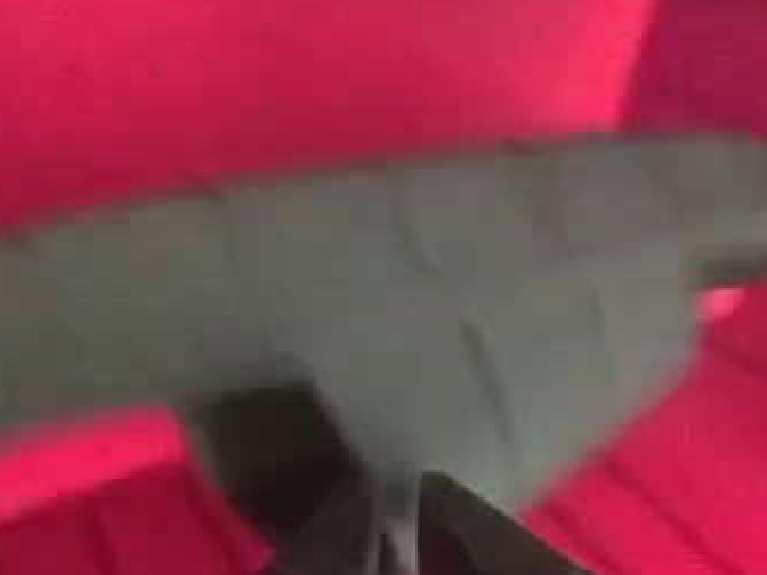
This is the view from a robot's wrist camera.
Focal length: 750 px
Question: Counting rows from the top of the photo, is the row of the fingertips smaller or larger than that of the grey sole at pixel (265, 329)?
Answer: Larger.

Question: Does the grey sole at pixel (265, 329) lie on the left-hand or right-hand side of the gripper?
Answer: Left.

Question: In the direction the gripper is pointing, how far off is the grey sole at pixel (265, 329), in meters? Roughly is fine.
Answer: 0.02 meters.

